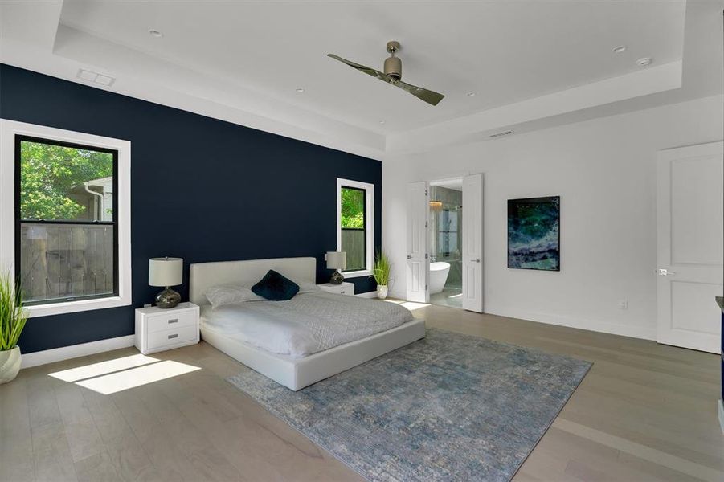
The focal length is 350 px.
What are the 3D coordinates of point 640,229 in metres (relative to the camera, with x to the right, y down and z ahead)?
(3.46, -0.15, 4.42)

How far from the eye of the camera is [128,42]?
11.0ft

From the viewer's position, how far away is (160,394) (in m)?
2.85

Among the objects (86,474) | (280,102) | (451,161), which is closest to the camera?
(86,474)

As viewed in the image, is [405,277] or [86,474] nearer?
[86,474]

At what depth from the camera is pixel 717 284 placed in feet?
12.4

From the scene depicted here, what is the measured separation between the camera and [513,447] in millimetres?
2172

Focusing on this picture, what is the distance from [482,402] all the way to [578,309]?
9.97 feet

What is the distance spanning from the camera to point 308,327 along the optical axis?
328 cm

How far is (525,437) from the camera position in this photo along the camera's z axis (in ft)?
7.45

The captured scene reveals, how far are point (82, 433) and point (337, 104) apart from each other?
4361mm

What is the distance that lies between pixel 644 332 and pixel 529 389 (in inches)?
99.1

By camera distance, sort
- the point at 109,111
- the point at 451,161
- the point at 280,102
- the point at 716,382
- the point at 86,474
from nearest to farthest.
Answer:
the point at 86,474 → the point at 716,382 → the point at 109,111 → the point at 280,102 → the point at 451,161

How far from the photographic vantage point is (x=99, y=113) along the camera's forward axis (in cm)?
378

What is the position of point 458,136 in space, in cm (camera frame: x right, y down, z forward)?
(150, -163, 552)

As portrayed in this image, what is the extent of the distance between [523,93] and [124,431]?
527 cm

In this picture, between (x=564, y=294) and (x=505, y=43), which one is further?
(x=564, y=294)

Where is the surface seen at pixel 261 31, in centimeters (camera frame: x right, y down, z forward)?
(-90, -187, 318)

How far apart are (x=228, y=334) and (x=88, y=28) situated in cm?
309

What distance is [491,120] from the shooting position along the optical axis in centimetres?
511

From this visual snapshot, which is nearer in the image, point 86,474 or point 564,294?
point 86,474

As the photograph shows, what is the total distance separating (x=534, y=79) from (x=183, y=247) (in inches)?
185

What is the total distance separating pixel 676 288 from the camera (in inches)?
159
